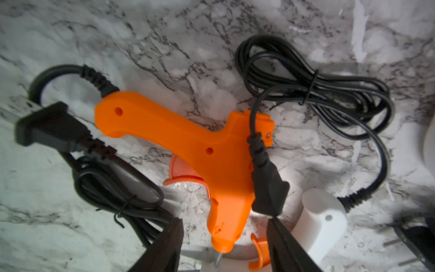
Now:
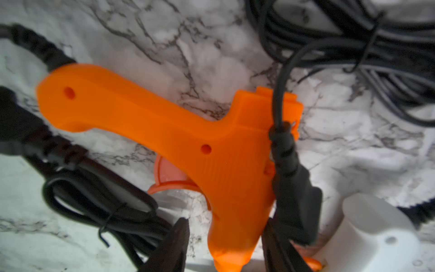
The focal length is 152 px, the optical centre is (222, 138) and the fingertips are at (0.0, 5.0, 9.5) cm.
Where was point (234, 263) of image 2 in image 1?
[228, 239]
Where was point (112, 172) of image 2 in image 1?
[134, 168]
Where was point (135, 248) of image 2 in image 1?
[144, 231]
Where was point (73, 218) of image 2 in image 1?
[94, 205]
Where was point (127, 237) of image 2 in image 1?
[138, 222]
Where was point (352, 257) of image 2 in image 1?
[307, 234]
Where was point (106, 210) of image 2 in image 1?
[122, 199]
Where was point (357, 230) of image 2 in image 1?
[309, 213]
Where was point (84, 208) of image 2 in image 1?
[104, 198]
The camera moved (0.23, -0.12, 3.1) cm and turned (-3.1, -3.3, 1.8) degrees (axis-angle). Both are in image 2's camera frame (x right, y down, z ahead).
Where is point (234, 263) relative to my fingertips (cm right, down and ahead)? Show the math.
Match in image 1: (228, 239)
Lens distortion: small
Without the rotation = (228, 239) rotated by (3.1, 3.3, -1.8) degrees = (239, 228)
Parallax in y = 228 - 263 = -35 px
Pixels from centre = 228 - 138 = 90 px
Depth = (focal length * move down - pixels from centre * move ahead) / parallax = (152 * (-0.12) - 90 * 3.1) / (-35) = (-18.24 - 279) / (-35) = -297.24 / (-35) = 8.5 cm
Right of the camera ≈ 0.7 cm
Down from the camera ≈ 6.5 cm
Offset = (right, down, depth) - fingertips = (0.7, 6.5, 8.5) - (0.0, 5.0, 9.5) = (0.7, 1.5, -1.0) cm
Is that point where the fingertips would close? yes
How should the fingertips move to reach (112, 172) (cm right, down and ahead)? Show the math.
Match in image 1: (134, 168)
Lens distortion: small
Without the rotation = (134, 168) rotated by (3.1, 3.3, -1.8) degrees = (147, 161)
Parallax in x = 147 - 112 = 35 px
Pixels from centre = 147 - 222 = -75 px
Depth = (focal length * move right - pixels from centre * move ahead) / parallax = (152 * 0.23 - (-75) * 3.1) / 35 = (34.96 - (-232.5)) / 35 = 267.46 / 35 = 7.6 cm
Right of the camera = (x - centre x) * depth / focal length = (112 - 222) * 7.6 / 152 = -5.5 cm
Down from the camera = (y - centre y) * depth / focal length = (172 - 138) * 7.6 / 152 = 1.7 cm
Offset = (right, down, depth) - fingertips = (-5.5, 1.7, 7.6) - (0.0, 5.0, 9.5) = (-5.5, -3.3, -1.9) cm
Is that point where the fingertips would close? no
